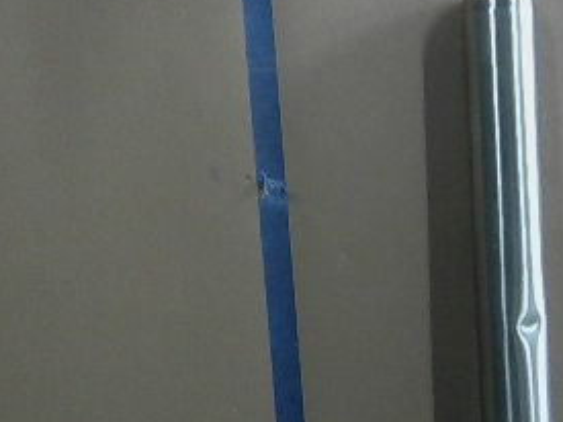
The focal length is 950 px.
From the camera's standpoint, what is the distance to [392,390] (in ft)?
1.133

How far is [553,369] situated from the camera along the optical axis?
349 millimetres

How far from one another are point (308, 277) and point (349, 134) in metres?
0.052

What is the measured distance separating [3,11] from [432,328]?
7.23 inches

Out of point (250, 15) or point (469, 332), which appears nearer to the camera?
point (250, 15)

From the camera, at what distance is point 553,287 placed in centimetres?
34.4

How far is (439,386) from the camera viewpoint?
0.347 metres

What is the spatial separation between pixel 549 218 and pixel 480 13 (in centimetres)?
8.0

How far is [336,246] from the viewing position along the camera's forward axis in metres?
0.337

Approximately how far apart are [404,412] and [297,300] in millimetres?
57

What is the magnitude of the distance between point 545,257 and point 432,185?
5.0cm

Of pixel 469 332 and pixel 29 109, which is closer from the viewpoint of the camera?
pixel 29 109

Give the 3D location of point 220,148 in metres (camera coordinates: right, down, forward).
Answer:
(-0.021, -0.022, 0.329)

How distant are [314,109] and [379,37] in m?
0.034

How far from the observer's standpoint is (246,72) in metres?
0.325

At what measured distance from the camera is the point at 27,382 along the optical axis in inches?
13.22

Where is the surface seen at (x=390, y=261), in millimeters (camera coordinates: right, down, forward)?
(39, 18, 339)

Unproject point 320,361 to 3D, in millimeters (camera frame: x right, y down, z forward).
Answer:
(14, 53, 342)

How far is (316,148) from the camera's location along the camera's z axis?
1.086ft

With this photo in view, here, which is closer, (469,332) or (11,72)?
(11,72)

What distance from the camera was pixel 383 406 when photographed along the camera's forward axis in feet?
1.136
